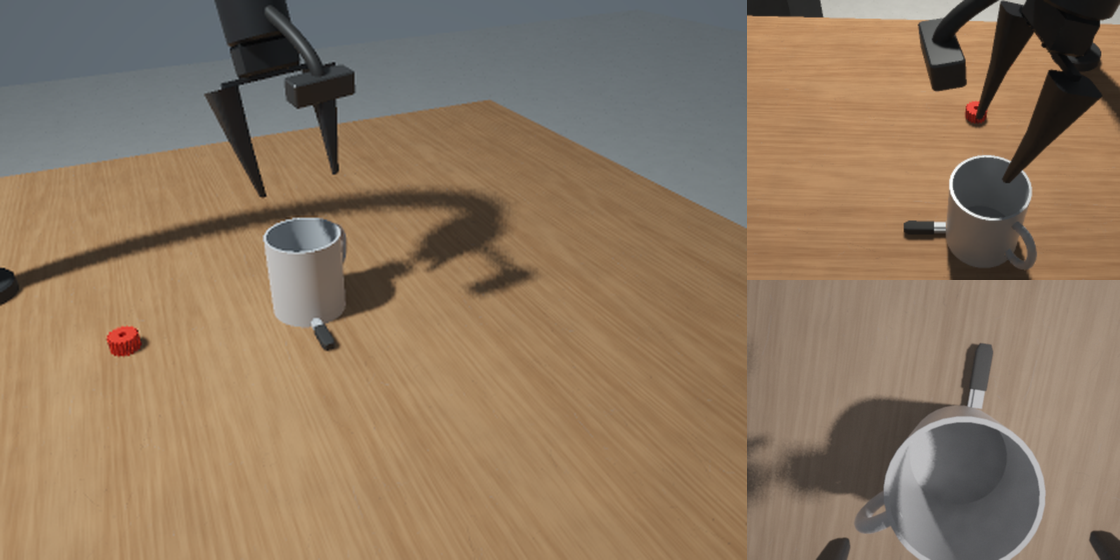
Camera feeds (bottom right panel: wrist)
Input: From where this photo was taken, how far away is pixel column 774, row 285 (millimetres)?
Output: 269 millimetres
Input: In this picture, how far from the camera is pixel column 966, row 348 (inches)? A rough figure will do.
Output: 11 inches
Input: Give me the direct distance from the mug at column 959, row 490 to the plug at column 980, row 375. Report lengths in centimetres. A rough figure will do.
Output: 10 centimetres
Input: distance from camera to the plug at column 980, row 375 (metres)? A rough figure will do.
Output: 0.26 metres
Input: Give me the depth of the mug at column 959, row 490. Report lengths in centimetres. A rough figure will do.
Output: 28 centimetres
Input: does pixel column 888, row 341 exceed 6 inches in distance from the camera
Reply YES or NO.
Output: YES
